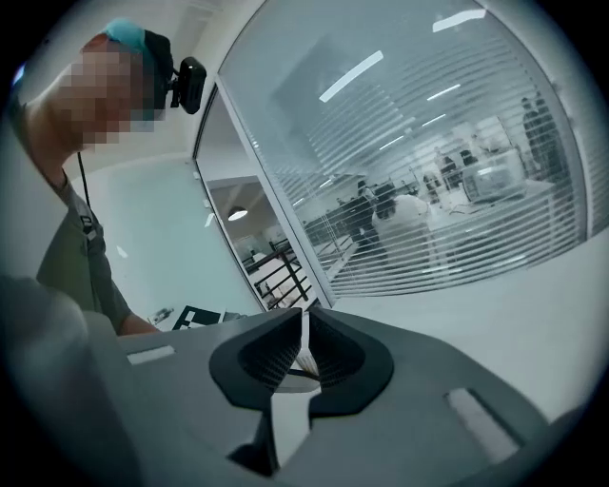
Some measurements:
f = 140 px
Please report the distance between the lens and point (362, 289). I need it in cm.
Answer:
About 53.3 centimetres.
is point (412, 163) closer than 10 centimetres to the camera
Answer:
No.
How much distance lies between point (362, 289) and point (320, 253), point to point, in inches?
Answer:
About 9.0 inches.
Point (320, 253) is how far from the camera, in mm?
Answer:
About 612 millimetres.
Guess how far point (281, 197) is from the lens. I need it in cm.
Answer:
About 61.4 centimetres.
